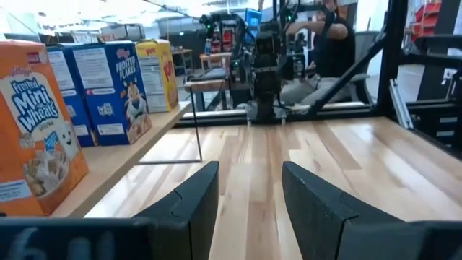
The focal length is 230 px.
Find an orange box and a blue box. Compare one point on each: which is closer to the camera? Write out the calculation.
Orange box: pixel (44, 167), depth ≈ 17.7 cm
Blue box: pixel (60, 54), depth ≈ 25.5 cm
Comparison: 17.7 < 25.5
Closer: orange box
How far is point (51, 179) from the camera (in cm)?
18.3
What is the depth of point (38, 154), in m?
0.17
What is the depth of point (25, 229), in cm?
3.6
